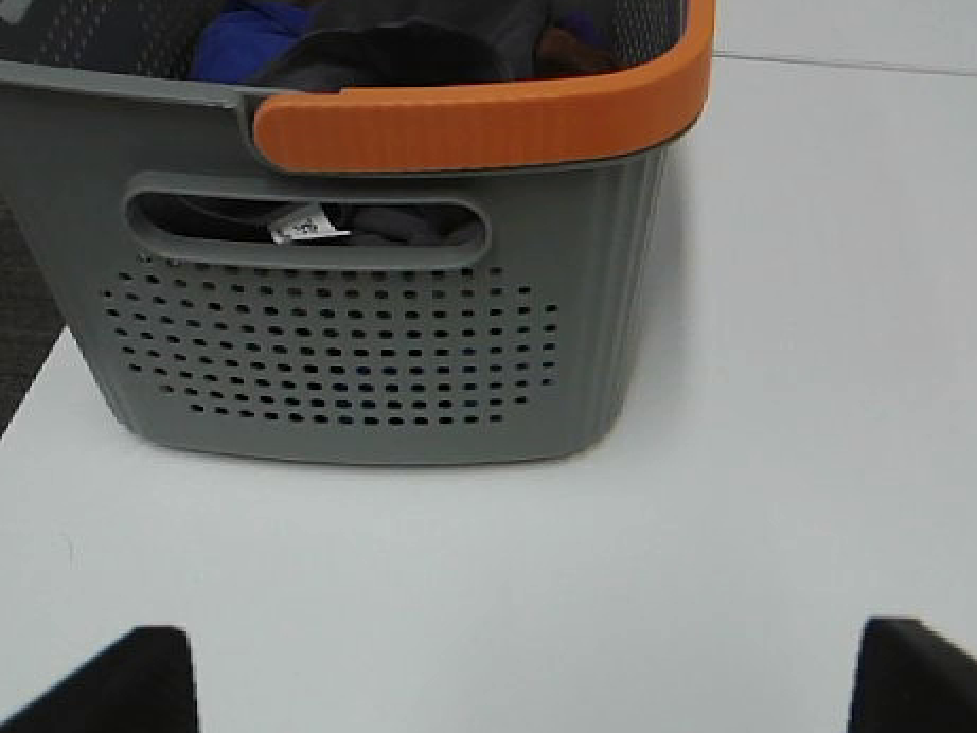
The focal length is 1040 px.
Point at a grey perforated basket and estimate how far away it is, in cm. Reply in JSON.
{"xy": [486, 350], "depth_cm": 39.9}
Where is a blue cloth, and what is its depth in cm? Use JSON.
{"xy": [251, 34], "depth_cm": 55.3}
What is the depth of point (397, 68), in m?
0.504
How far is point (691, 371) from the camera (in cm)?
50.6
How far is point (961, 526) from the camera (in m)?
0.447
